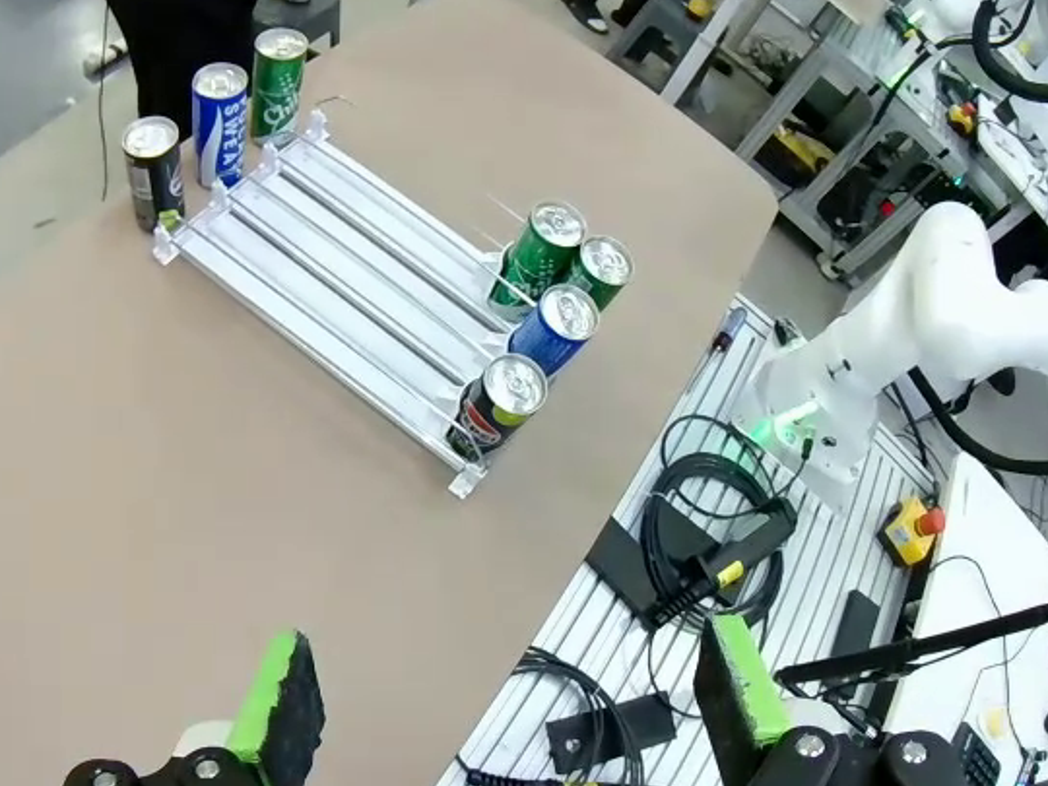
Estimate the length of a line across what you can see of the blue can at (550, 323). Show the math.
Physical span ≈ 4.6 cm
Opposite edges: (533, 310), (579, 346)
Span in pixels = √((579 − 533)² + (346 − 310)²) = 58 px
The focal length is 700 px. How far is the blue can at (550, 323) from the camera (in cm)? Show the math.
Depth = focal length × physical span ÷ span in pixels = 700 × 4.6 ÷ 58 = 55.5 cm
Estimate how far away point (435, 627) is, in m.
0.578
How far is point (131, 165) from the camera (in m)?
0.548
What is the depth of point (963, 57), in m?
1.619
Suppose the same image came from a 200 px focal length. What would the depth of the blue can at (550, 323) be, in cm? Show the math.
Depth = focal length × physical span ÷ span in pixels = 200 × 4.6 ÷ 58 = 15.9 cm
